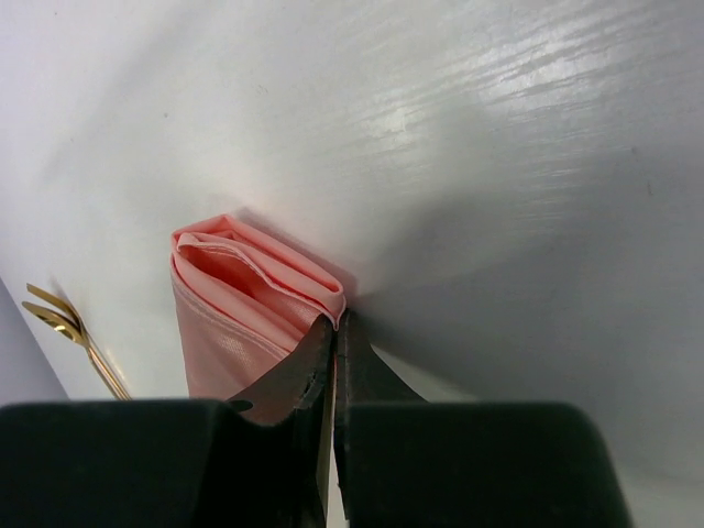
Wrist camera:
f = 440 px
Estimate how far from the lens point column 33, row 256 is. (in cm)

approximately 39.6 cm

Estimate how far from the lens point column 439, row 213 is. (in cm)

approximately 10.9 cm

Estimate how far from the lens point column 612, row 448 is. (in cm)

approximately 10.3 cm

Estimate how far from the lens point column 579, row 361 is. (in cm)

approximately 10.0 cm

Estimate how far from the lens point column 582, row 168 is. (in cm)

approximately 8.4 cm

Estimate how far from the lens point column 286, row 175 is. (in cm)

approximately 13.9 cm

